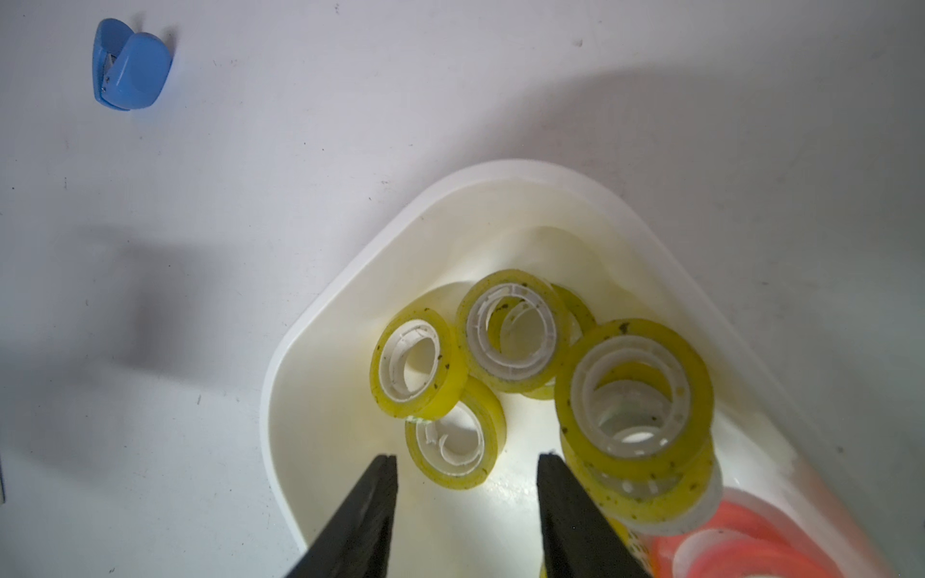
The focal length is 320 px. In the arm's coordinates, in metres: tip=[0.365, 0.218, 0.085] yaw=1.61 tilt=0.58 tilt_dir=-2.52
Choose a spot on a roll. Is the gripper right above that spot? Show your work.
Roll: pixel (515, 376)
Spot straight below the gripper: (514, 394)
Error right in the picture ≈ 0.008 m
Error up in the picture ≈ 0.017 m
Picture right, in the arm's axes = (cos(yaw), sin(yaw)) = (cos(1.61), sin(1.61)) = (-0.039, 0.999)
Picture up, in the arm's axes = (-sin(yaw), cos(yaw)) = (-0.999, -0.039)
Move = error right × picture right + error up × picture up = 0.008 × (-0.039, 0.999) + 0.017 × (-0.999, -0.039) = (-0.017, 0.007) m
Target = tip + move = (0.365, 0.218) + (-0.017, 0.007) = (0.348, 0.225) m
Length of the move = √((-0.017)² + 0.007²) = 0.018 m
Lined up (within 0.02 m)? 0.018 < 0.02, so yes
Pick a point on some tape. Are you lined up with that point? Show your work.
Tape: pixel (416, 326)
Spot straight below the gripper: (514, 394)
Error right in the picture ≈ -0.047 m
Error up in the picture ≈ 0.032 m
Picture right, in the arm's axes = (cos(yaw), sin(yaw)) = (cos(1.61), sin(1.61)) = (-0.039, 0.999)
Picture up, in the arm's axes = (-sin(yaw), cos(yaw)) = (-0.999, -0.039)
Move = error right × picture right + error up × picture up = -0.047 × (-0.039, 0.999) + 0.032 × (-0.999, -0.039) = (-0.030, -0.048) m
Target = tip + move = (0.365, 0.218) + (-0.030, -0.048) = (0.335, 0.170) m
Length of the move = √((-0.030)² + (-0.048)²) = 0.057 m
Lined up (within 0.02 m)? 0.057 ≥ 0.02, so no
